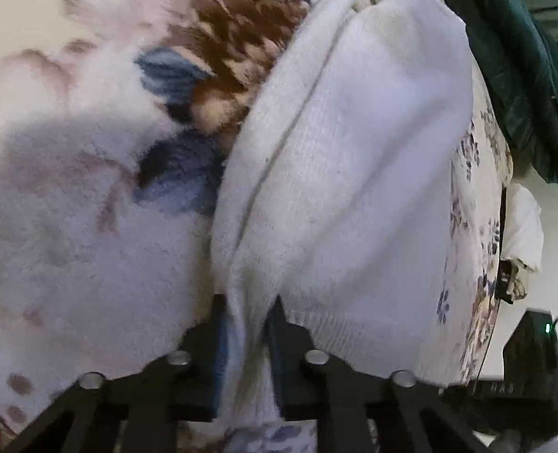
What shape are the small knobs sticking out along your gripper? Small and rounded
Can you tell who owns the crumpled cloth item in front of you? No, I can't tell from the photo who owns it.
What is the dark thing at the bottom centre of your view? It is part of my own black gripper.
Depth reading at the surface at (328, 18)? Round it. The z-distance from the camera to the surface at (328, 18) is 6 inches.
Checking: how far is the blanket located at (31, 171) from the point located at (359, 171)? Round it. The actual distance between the blanket located at (31, 171) and the point located at (359, 171) is close to 6 inches.
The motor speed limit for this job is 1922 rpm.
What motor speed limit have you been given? 1922 rpm
